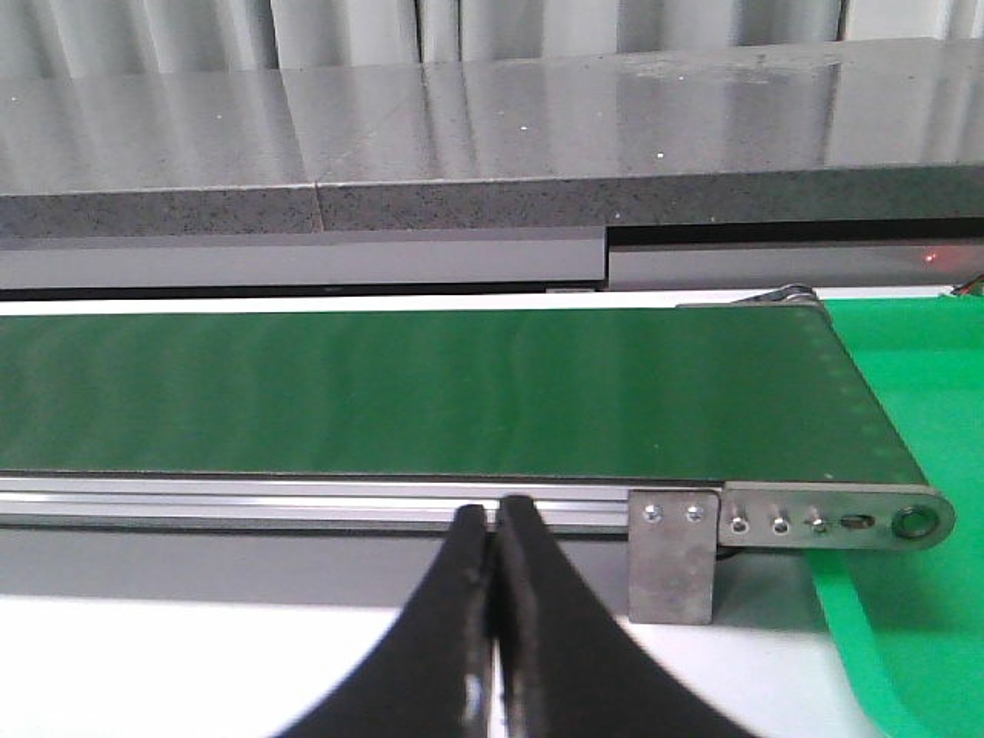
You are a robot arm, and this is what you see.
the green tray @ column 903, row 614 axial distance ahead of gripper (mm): 155
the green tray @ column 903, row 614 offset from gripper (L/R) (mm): 164 to the right
